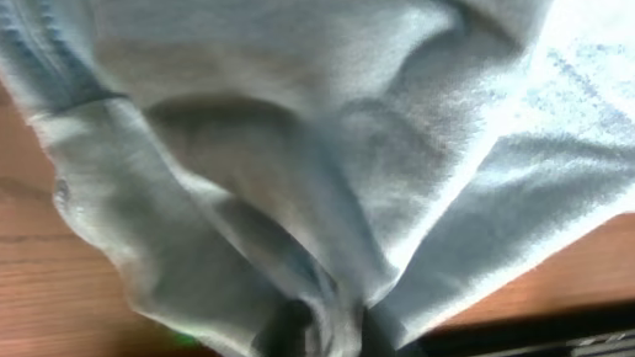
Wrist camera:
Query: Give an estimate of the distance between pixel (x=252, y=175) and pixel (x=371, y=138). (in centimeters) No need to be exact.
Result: Close to 5 centimeters.
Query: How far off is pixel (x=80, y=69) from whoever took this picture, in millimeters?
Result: About 129 millimeters.
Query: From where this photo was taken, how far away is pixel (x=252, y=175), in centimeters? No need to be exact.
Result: Maybe 14 centimeters.
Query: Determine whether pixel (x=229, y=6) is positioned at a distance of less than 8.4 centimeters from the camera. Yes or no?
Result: No
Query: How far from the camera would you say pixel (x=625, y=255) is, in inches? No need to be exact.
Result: I'd say 10 inches.
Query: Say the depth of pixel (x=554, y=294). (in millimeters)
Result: The camera is 267 millimeters from pixel (x=554, y=294).
